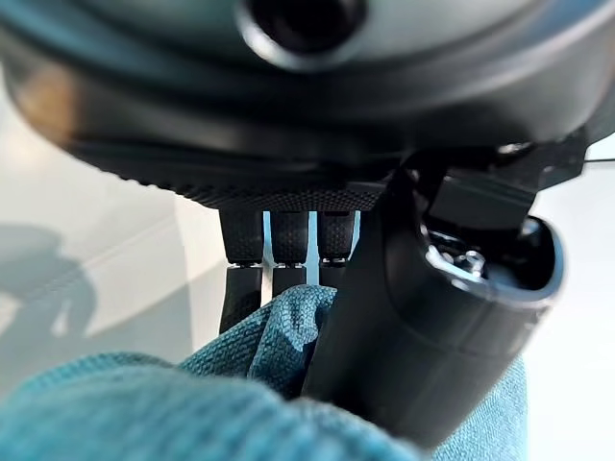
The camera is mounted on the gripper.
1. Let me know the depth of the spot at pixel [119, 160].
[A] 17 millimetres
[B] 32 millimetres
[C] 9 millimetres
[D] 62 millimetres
[D]
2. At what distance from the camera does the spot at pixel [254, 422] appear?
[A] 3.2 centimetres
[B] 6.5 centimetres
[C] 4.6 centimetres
[B]
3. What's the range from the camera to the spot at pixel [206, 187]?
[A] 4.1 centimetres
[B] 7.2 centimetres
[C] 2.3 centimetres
[B]
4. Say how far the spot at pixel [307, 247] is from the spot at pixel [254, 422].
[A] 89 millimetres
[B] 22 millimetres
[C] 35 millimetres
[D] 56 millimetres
[A]
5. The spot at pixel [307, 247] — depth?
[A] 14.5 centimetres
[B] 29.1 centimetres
[A]
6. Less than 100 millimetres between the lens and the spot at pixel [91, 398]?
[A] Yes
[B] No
[A]
